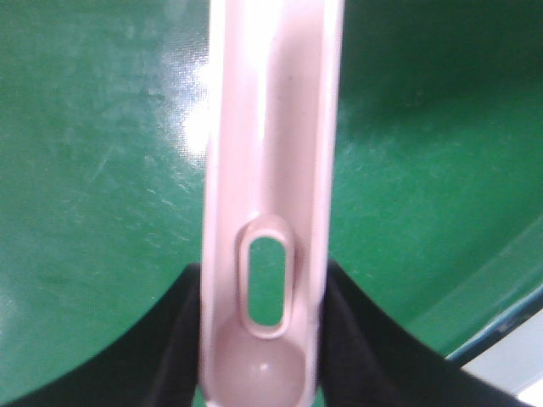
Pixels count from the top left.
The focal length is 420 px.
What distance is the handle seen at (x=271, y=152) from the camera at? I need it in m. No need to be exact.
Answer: It's about 0.12 m away.
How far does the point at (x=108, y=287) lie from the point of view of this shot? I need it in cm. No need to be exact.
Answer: 27 cm from the camera.
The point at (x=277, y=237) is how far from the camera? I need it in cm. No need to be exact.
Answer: 12 cm from the camera.
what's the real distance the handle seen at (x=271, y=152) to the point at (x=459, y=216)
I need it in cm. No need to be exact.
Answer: It's about 13 cm.
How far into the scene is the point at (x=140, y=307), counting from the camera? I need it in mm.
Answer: Somewhere near 274 mm.
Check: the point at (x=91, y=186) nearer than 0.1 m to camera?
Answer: no
